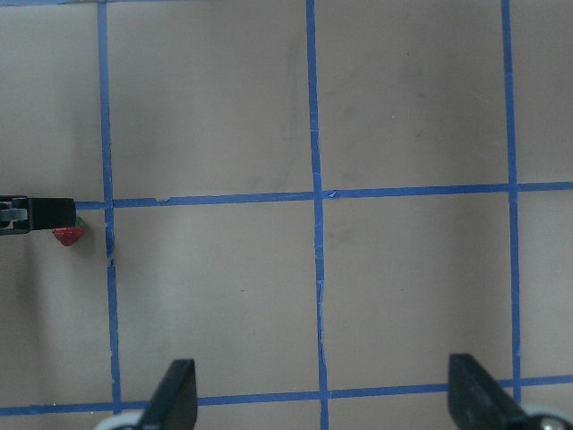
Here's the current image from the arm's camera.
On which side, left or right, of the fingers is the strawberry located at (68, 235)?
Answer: Left.
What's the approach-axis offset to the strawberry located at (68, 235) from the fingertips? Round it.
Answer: 12in.
